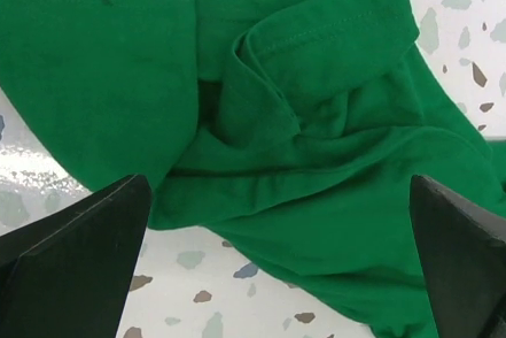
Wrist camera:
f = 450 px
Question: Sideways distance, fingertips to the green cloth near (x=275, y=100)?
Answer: Close to 3 mm to the left.

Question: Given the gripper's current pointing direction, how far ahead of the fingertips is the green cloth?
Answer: 52 mm from the fingertips.

